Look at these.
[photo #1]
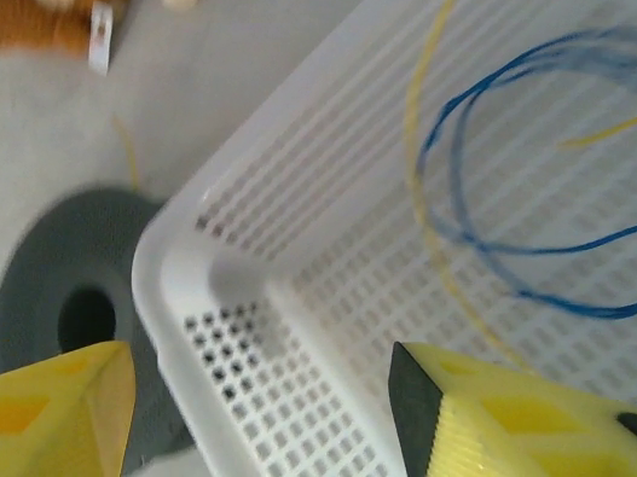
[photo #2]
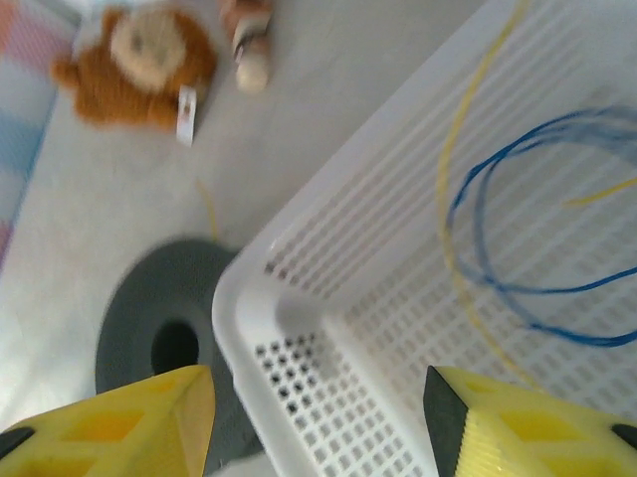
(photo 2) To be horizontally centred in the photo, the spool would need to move right.
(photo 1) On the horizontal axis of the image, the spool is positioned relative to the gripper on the left.
